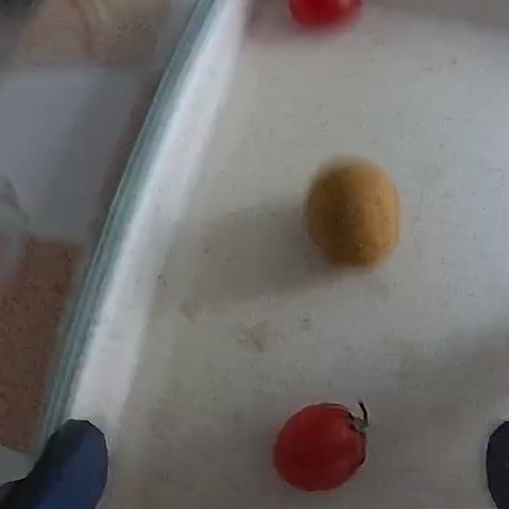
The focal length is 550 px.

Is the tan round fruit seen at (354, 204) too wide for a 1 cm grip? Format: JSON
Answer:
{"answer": true}
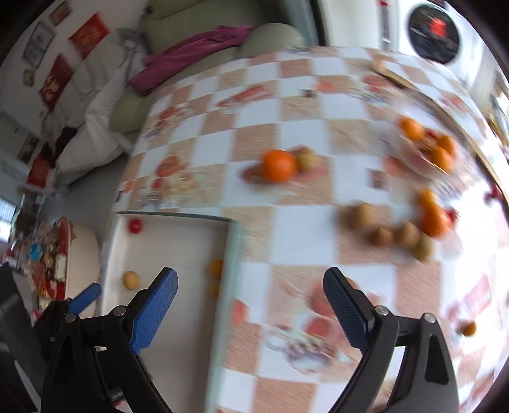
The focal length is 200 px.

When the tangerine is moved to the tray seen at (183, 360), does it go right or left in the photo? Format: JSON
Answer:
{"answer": "left"}
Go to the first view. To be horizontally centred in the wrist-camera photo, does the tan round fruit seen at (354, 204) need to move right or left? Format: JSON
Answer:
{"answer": "left"}
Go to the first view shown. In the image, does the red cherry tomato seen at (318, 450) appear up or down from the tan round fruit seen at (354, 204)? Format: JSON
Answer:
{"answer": "down"}
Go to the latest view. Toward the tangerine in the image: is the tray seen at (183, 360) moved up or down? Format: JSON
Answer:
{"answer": "up"}
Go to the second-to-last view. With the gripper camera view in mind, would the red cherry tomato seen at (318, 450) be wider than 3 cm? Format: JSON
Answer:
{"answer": false}
